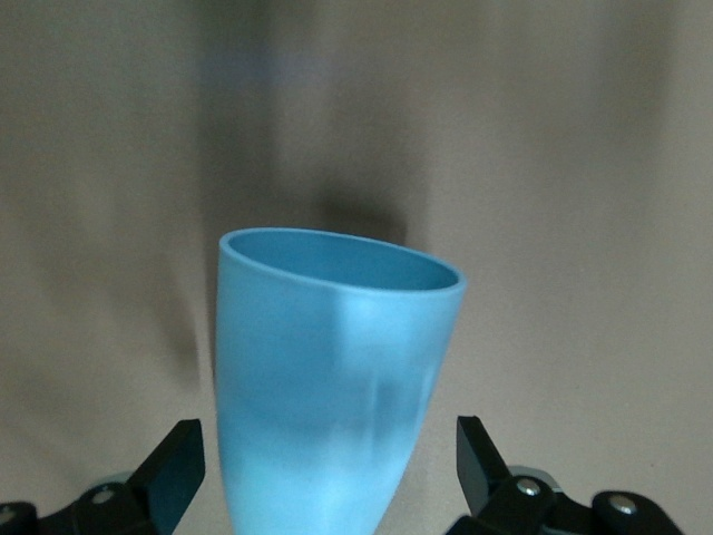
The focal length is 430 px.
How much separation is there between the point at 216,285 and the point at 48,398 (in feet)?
0.26

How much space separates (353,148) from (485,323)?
96 mm

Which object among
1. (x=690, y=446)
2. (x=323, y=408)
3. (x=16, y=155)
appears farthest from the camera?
(x=690, y=446)

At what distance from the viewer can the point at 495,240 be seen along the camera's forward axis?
0.621ft

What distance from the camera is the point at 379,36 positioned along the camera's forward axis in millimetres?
169

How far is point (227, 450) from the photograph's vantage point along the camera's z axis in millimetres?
132

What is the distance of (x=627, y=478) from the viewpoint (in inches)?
8.73

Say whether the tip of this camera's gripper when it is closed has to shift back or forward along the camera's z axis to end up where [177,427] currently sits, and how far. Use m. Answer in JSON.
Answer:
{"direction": "back", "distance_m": 0.024}

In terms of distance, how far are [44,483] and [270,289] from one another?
146mm

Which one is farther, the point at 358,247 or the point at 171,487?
the point at 358,247

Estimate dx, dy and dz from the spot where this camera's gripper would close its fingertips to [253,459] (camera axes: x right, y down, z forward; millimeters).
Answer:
(-20, -5, -39)

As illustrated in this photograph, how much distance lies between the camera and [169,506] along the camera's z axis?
0.12m

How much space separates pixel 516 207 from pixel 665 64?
0.09 m

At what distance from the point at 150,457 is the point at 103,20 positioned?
0.15m

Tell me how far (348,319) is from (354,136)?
3.64 inches

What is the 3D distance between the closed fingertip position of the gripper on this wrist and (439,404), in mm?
58

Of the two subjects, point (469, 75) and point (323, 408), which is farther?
point (469, 75)

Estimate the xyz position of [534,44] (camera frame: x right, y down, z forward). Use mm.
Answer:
(74, -95, 180)

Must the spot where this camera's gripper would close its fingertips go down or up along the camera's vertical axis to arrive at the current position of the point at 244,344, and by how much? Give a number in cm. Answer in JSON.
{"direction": "up", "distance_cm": 3.9}

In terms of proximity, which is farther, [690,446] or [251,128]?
[690,446]

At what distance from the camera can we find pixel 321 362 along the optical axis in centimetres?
11.1

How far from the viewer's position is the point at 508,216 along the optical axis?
0.620ft

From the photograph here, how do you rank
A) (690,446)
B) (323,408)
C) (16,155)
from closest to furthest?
(323,408)
(16,155)
(690,446)

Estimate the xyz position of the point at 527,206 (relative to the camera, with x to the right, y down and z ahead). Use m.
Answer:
(0.074, -0.028, 0.190)

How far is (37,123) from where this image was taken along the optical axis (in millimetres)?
153

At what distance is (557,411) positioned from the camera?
208 millimetres

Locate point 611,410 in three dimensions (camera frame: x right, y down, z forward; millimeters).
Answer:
(126, 71, 213)
